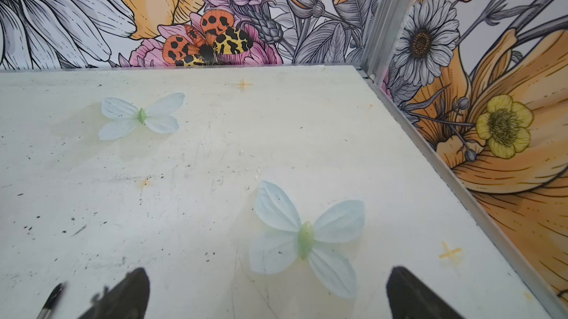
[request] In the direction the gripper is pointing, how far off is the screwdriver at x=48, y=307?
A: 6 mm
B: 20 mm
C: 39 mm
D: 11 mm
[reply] C
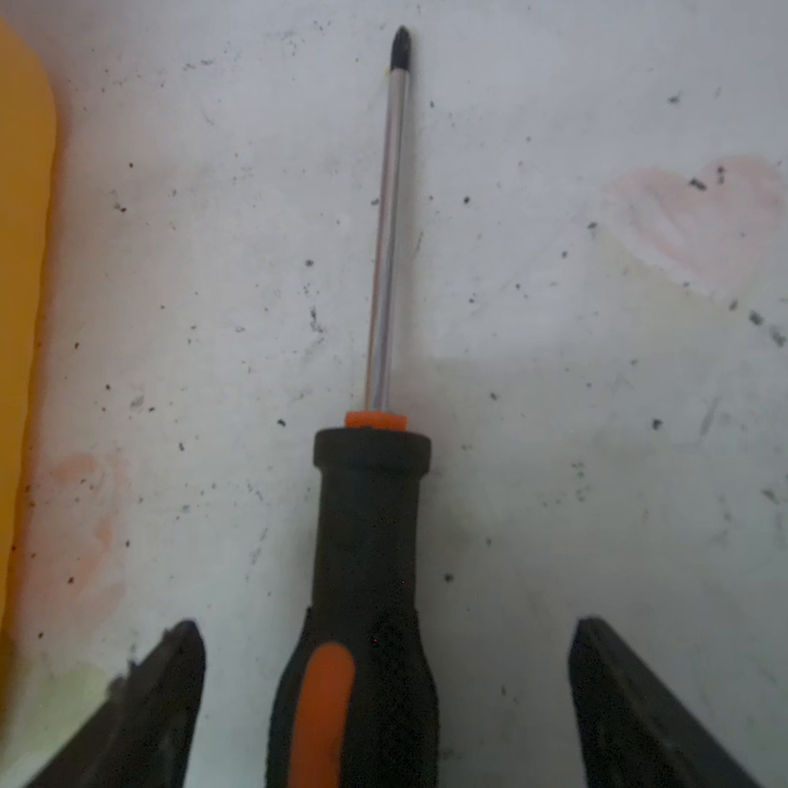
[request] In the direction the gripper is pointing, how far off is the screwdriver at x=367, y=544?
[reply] 9 mm.
